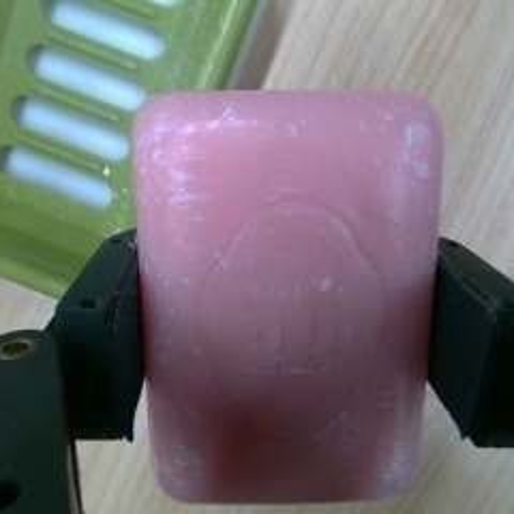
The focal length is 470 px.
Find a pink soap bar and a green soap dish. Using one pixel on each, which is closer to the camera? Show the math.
Pink soap bar: pixel (290, 176), depth ≈ 7.3 cm
Green soap dish: pixel (18, 82), depth ≈ 15.4 cm
Comparison: 7.3 < 15.4
Closer: pink soap bar
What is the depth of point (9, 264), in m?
0.137
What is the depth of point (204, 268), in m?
0.076
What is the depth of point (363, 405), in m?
0.081
